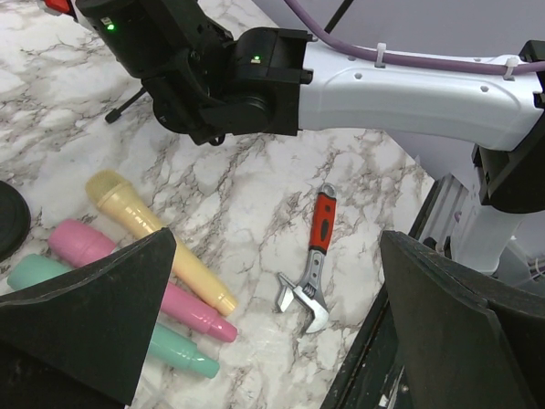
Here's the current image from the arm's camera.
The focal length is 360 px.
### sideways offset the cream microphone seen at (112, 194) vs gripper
Left 20.5 cm

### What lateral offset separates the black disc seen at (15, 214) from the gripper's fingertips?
Left 29.8 cm

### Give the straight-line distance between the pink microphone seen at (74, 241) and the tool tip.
~32.5 cm

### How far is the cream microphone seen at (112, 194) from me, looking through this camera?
~41.3 cm

